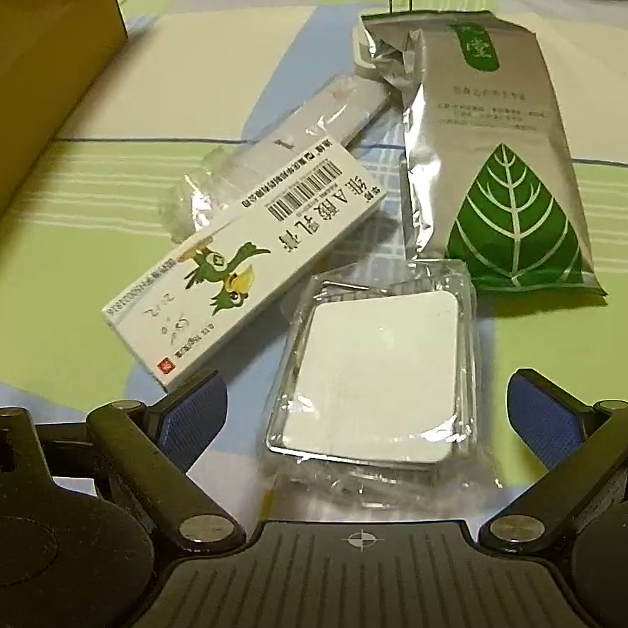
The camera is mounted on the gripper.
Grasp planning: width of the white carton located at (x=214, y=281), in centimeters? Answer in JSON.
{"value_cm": 3.8}
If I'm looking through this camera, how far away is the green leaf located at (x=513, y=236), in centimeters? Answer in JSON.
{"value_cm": 20.8}
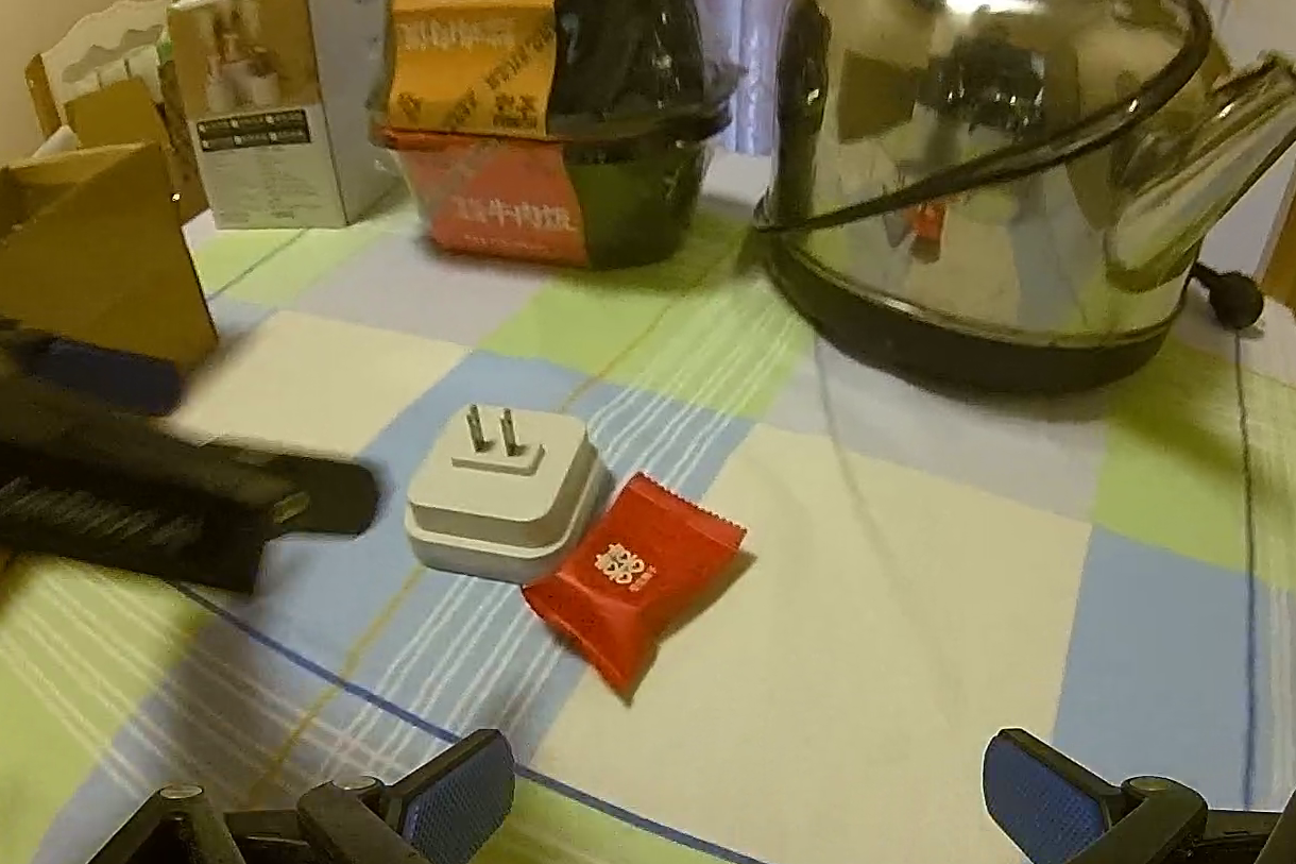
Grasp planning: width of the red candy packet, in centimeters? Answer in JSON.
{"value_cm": 4.0}
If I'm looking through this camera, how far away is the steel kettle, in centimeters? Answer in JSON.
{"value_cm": 25.7}
